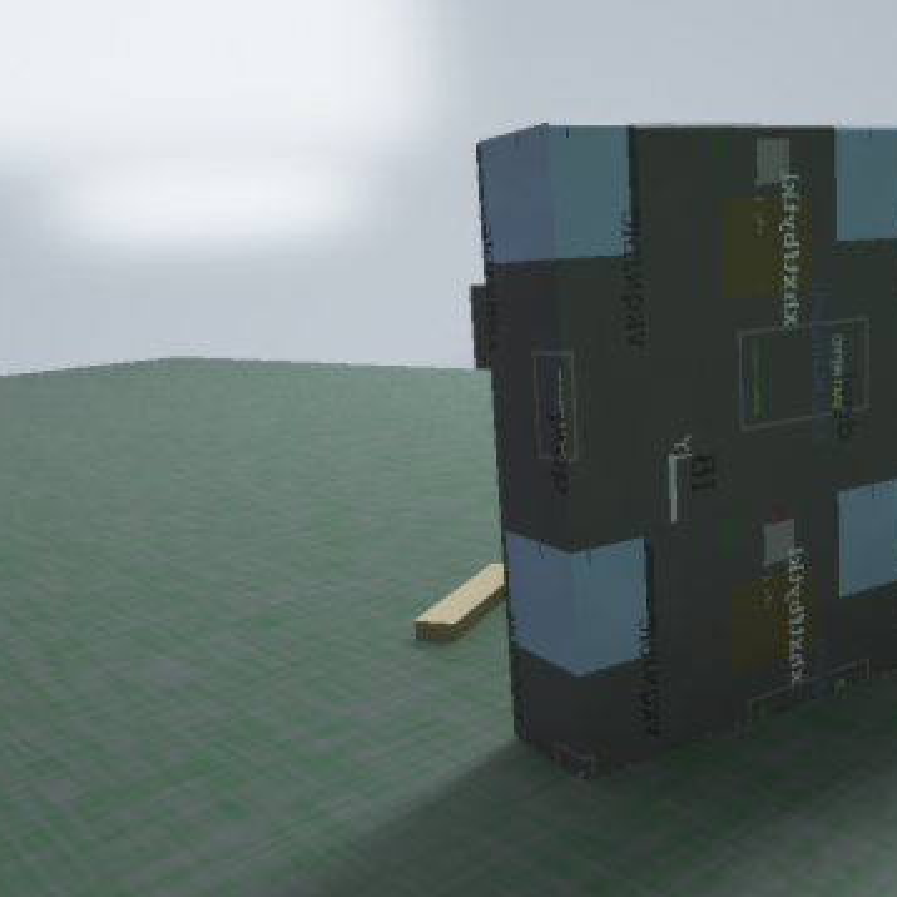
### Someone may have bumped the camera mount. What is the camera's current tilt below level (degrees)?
9

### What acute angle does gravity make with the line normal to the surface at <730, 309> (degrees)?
90

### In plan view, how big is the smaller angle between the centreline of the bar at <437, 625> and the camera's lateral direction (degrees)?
66

